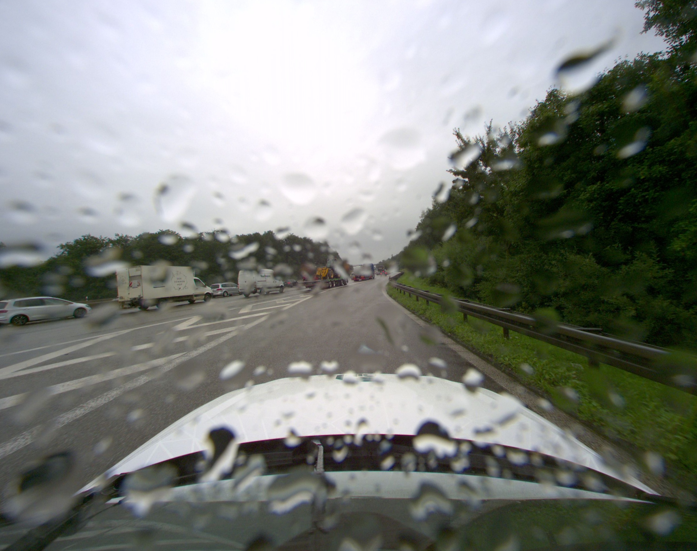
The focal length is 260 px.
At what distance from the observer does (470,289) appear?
651 inches

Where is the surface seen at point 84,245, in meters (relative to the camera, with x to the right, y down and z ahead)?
(-78.81, -8.83, 80.49)

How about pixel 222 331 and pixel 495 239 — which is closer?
pixel 222 331

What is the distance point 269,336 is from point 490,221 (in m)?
13.9

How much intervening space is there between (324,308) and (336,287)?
18740mm

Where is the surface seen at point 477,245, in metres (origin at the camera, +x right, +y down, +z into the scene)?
(9.42, -2.12, 18.98)

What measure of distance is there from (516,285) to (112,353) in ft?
46.2

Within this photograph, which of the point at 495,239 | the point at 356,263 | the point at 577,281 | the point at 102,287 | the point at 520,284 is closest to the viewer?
the point at 577,281

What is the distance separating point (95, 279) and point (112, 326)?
83173mm

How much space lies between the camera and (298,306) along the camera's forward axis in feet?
44.2

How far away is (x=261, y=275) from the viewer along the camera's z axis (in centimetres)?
2602

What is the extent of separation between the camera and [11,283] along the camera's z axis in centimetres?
6950

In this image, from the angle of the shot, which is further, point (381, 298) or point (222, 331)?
point (381, 298)

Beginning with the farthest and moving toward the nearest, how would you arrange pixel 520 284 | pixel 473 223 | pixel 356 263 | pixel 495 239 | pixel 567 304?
pixel 356 263 > pixel 473 223 > pixel 495 239 > pixel 520 284 > pixel 567 304

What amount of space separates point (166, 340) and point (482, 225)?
16.8m

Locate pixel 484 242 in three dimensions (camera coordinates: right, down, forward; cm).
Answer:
(1031, -242, 1958)

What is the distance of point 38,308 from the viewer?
16289mm

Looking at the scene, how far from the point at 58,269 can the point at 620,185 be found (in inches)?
4022

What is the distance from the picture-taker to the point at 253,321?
9.22 meters

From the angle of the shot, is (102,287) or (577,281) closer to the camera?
(577,281)

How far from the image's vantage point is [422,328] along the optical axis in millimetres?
7310

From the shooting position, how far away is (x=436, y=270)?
2363 centimetres

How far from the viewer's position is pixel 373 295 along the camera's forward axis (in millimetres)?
18924
